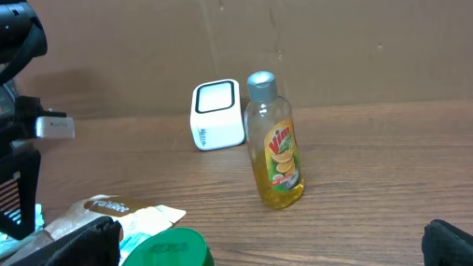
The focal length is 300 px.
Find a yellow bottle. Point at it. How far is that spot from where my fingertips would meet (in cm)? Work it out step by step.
Where the fingertips would meet: pixel (278, 234), depth ≈ 9.5 cm
Yellow bottle: pixel (274, 155), depth ≈ 34.2 cm
Ahead = object depth - fingertip depth = 34.2 - 9.5 = 24.7 cm
Right of the fingertips ≈ -0.4 cm
Down from the fingertips ≈ 0.2 cm
Straight-line distance = √(ahead² + right² + down²) = √(24.7² + (-0.4)² + 0.2²) = 24.7 cm
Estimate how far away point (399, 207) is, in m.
0.341
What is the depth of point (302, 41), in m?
0.579
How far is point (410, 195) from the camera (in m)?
0.355
